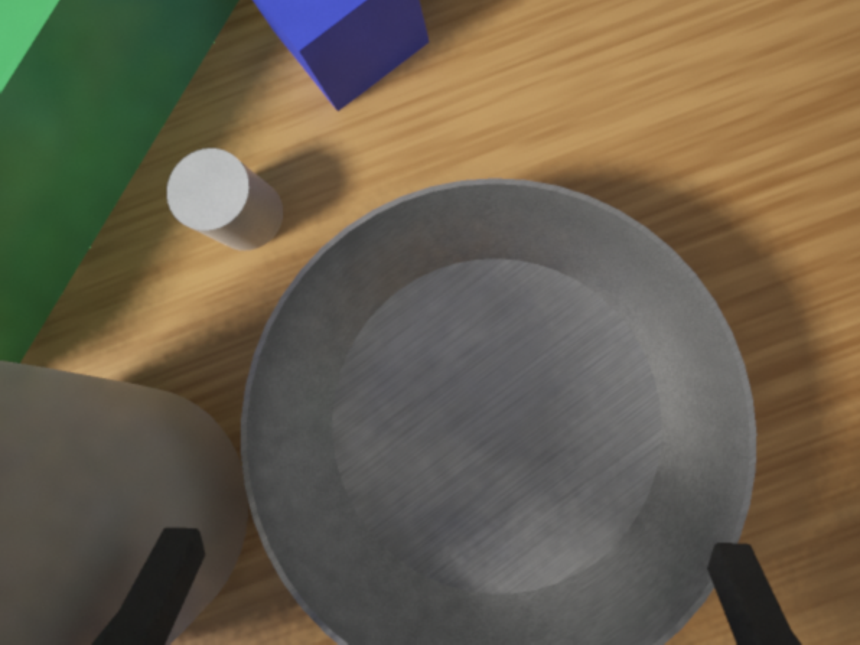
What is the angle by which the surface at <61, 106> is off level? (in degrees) 90 deg.
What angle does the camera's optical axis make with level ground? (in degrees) 80 deg.
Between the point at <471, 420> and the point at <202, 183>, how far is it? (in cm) 11 centimeters.
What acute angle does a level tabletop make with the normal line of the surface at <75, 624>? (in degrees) 3 deg.
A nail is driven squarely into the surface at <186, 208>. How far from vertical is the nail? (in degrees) 0 deg.
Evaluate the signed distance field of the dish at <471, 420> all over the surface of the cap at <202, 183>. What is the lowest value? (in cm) 3 centimeters.
